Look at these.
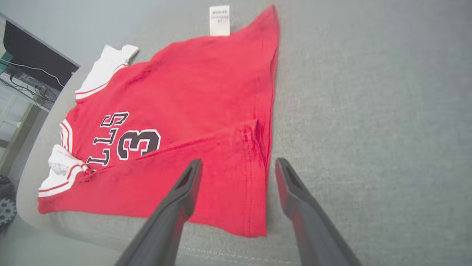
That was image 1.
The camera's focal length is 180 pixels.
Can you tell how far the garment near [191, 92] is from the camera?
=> 218 millimetres.
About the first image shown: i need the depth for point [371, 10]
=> 154 millimetres from the camera.
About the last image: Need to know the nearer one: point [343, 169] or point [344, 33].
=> Point [343, 169] is closer to the camera.
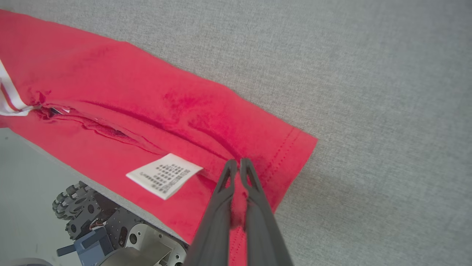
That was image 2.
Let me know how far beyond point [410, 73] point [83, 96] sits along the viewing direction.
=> Close to 56 millimetres.
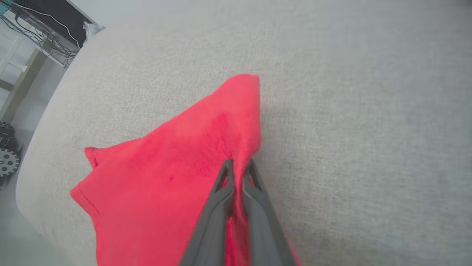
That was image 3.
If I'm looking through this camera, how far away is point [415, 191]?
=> 107 millimetres from the camera.
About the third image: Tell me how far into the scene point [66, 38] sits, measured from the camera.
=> Estimated at 1091 millimetres.
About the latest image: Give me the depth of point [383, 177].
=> Point [383, 177] sits about 115 millimetres away.
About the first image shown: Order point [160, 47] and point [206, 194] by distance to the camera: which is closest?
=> Point [206, 194] is closer to the camera.
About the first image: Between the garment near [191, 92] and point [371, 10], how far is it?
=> approx 193 millimetres
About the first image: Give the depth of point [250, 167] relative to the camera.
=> About 157 millimetres.
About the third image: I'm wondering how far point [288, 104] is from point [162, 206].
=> roughly 137 millimetres
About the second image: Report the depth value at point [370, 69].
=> Maybe 109 millimetres.
